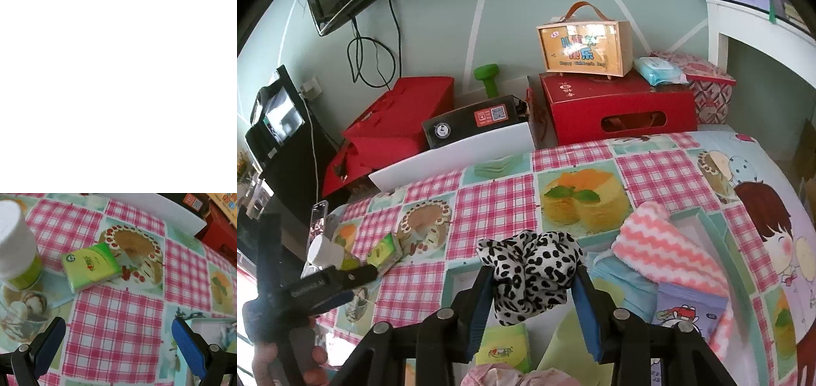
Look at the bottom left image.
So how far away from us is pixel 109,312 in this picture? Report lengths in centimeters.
I'd say 18.1cm.

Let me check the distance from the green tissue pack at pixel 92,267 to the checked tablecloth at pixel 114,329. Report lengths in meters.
The distance is about 0.082m.

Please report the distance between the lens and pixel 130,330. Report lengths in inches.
It's about 7.1in away.

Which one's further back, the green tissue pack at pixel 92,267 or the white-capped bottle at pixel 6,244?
The green tissue pack is more distant.

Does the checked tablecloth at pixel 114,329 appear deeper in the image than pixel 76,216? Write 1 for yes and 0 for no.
0

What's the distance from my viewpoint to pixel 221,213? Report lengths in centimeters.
Looks like 39.3cm.

